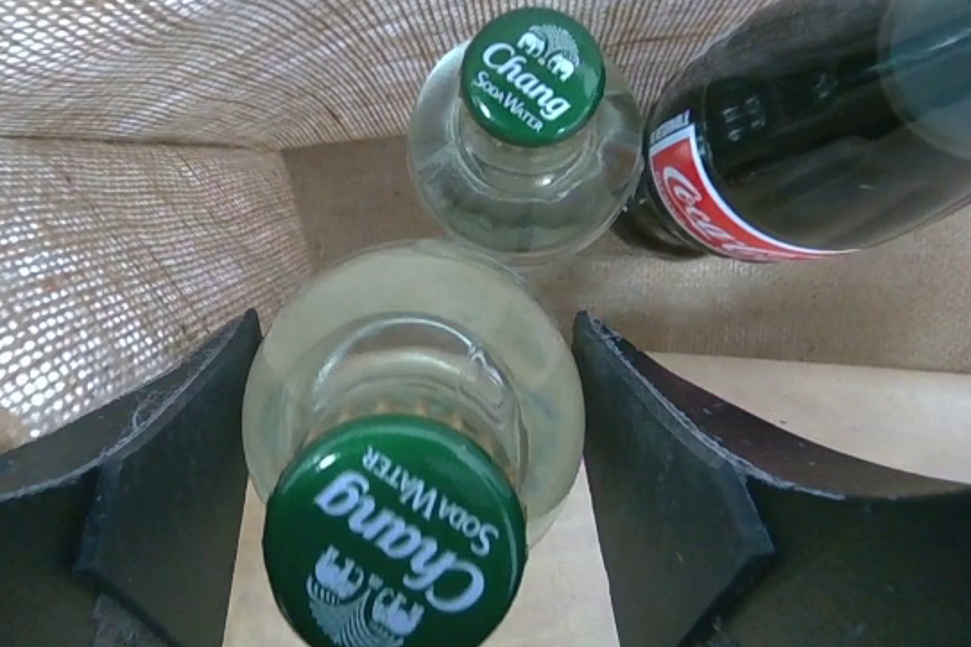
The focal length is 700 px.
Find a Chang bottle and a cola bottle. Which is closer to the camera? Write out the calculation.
Chang bottle: at (403, 409), depth ≈ 9.0 cm
Cola bottle: at (808, 156), depth ≈ 12.1 cm
Depths: 9.0 < 12.1
Answer: Chang bottle
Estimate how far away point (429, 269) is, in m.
0.12
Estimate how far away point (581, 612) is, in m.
0.29
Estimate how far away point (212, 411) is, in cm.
10.8
